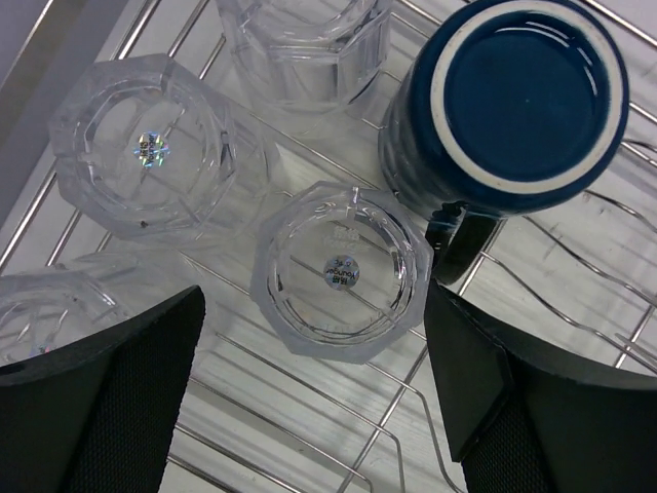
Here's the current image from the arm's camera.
sensor-to-dark blue mug at <524, 92> distance:
6 inches
the surface at <99, 131> camera distance:
6 inches
the surface at <255, 338> depth:
10 inches
straight-line distance the rack at <276, 426> to the dark blue mug at <524, 92>:
9 inches
farthest of the rack at <276, 426> and the surface at <364, 354>:
the rack at <276, 426>
depth reading for the surface at <520, 282>:
10 inches
